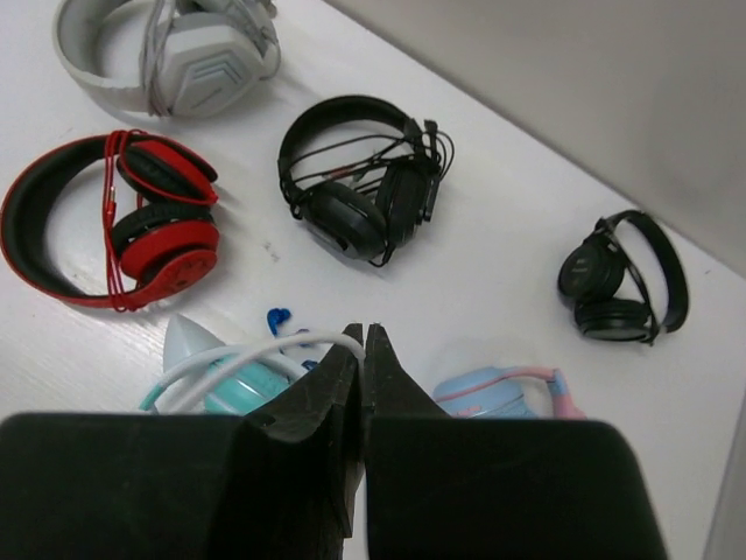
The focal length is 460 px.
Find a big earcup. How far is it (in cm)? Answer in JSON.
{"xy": [347, 222], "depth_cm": 42.3}
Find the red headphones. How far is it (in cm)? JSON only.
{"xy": [161, 244], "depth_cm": 36.9}
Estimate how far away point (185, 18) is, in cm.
41.6
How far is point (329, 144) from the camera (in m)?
0.512
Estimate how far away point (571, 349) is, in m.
0.510
